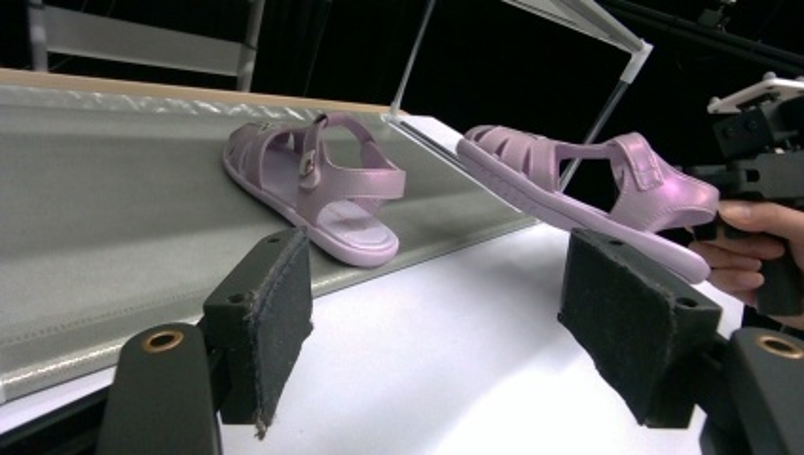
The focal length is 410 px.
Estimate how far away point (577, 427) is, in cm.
22.0
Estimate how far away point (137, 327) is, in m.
0.176
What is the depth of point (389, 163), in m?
0.281
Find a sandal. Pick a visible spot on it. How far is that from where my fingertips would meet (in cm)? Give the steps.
Where the fingertips would meet: pixel (439, 251), depth ≈ 11.2 cm
Sandal: pixel (327, 196), depth ≈ 24.8 cm
Forward = object depth - fingertip depth = 24.8 - 11.2 = 13.6 cm
Right of the fingertips ≈ -5.5 cm
Down from the fingertips ≈ -2.5 cm
Distance = √(forward² + right² + down²) = √(13.6² + (-5.5)² + (-2.5)²) = 14.9 cm
